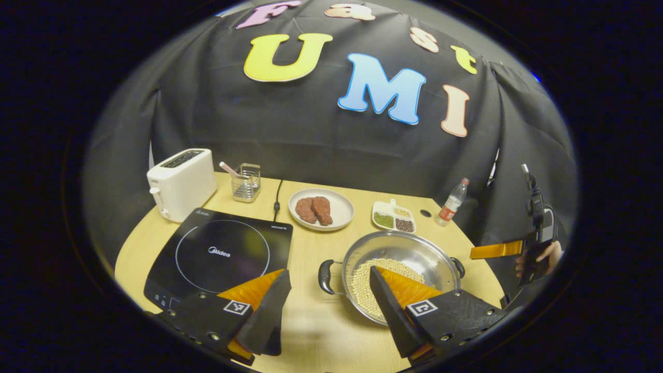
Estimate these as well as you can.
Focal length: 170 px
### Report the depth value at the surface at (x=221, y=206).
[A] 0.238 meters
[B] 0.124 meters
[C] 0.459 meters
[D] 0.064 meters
[C]

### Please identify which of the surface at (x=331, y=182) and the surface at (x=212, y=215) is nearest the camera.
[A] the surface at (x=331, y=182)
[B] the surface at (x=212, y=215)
[B]

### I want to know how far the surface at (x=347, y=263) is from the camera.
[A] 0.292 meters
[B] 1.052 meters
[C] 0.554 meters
[A]

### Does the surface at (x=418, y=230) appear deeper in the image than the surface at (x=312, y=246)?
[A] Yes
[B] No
[A]

